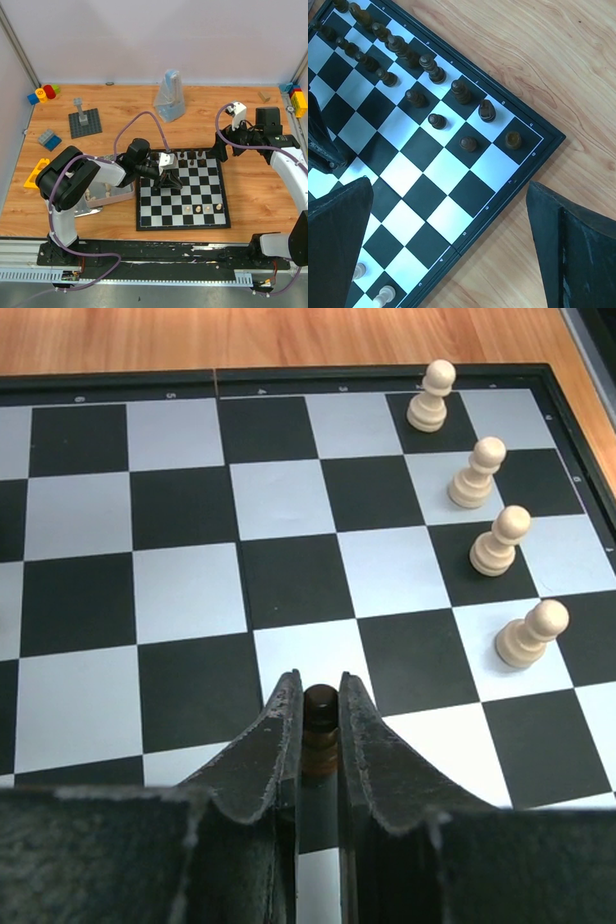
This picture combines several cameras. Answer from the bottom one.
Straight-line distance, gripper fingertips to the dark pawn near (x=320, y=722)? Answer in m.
0.012 m
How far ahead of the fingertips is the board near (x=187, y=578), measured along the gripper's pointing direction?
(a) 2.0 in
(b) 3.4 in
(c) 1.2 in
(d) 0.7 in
a
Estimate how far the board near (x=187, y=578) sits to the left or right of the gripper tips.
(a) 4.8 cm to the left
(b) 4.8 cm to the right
a
